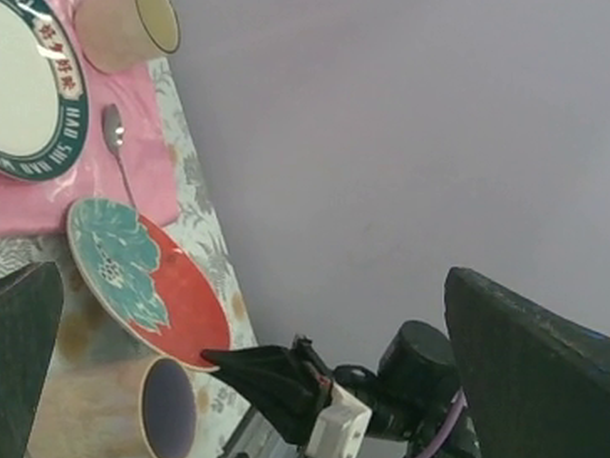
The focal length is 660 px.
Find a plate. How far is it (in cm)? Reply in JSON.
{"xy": [136, 275], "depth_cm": 66.7}
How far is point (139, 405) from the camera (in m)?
0.479
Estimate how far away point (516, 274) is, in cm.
85.9
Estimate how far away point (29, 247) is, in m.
0.577
